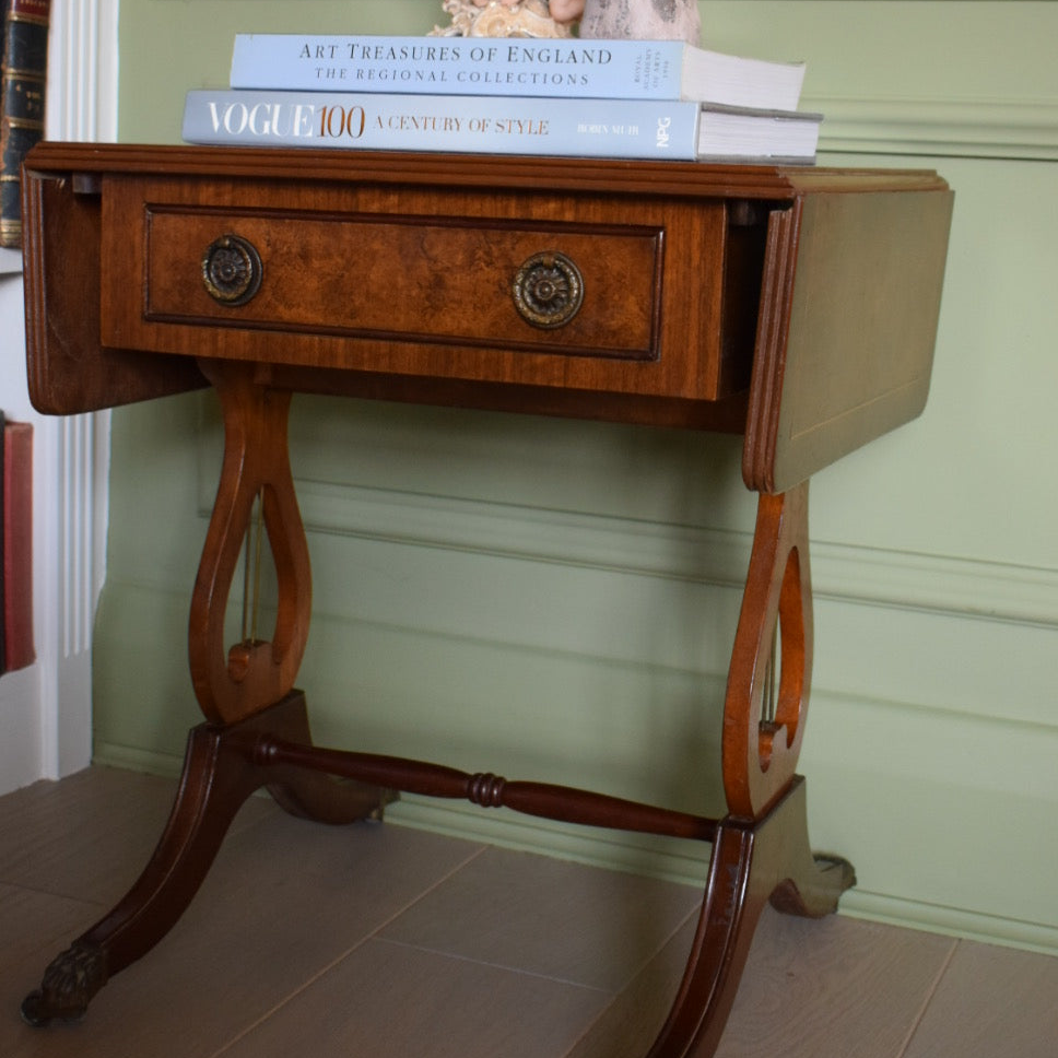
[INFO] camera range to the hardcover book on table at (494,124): 139.0 centimetres
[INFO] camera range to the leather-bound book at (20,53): 177.1 centimetres
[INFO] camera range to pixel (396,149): 141.3 centimetres
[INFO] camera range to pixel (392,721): 181.4 centimetres
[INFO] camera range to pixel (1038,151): 159.6 centimetres
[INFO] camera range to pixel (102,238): 148.7 centimetres
